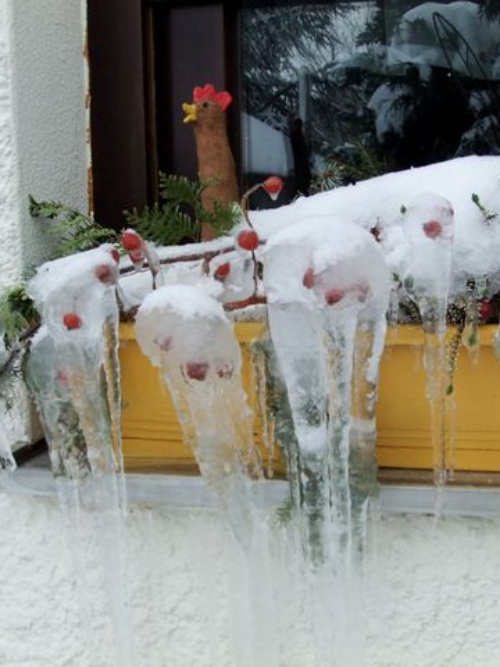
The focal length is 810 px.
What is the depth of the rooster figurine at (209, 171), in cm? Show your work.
Opposite edges: (203, 84), (214, 238)
True size ~ 22.0 cm
Apparent size = sqrt((214 - 203)**2 + (238 - 84)**2) = 154 px
Distance from the camera = focal length * true size / apparent size = 810 * 22.0 / 154 = 115.7 cm
